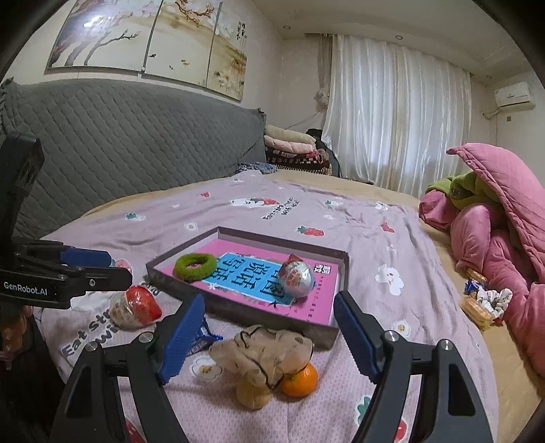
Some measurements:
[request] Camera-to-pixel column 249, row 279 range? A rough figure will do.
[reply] Around 34 cm
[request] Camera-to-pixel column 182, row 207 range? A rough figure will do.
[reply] Around 65 cm
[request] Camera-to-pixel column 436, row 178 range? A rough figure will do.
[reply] Around 212 cm
